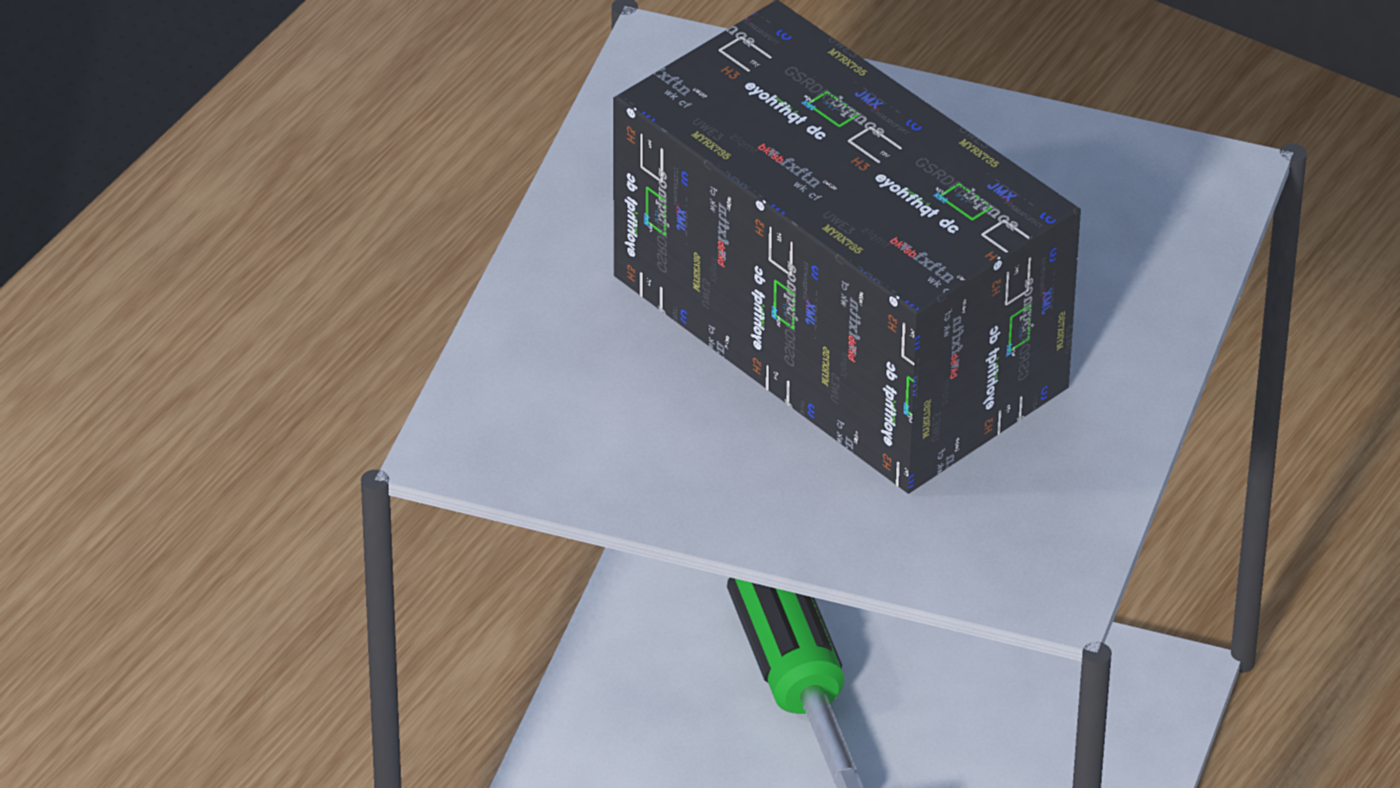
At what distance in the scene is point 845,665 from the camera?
202.1cm

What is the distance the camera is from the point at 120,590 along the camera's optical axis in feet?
6.729

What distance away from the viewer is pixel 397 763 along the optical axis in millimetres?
1845

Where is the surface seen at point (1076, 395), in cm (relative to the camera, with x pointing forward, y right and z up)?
(179.3, 11.1, 0.0)

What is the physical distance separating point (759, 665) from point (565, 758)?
7.1 cm

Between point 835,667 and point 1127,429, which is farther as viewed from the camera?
point 835,667

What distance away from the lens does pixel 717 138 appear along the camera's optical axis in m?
1.765

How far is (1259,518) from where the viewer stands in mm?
1977

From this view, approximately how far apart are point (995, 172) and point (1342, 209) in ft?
1.524

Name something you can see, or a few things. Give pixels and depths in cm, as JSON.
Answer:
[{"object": "screwdriver", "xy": [797, 663], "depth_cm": 198.7}]

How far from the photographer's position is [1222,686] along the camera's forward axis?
2015 millimetres

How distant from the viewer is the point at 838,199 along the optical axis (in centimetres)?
174.6

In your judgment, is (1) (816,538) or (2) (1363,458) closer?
(1) (816,538)

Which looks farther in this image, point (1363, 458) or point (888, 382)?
point (1363, 458)

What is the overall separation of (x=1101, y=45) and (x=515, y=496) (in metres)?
0.563

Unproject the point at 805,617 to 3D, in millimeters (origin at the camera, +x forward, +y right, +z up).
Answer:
(2003, 35, -74)

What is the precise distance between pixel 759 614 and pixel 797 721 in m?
0.038

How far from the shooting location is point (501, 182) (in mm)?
2203
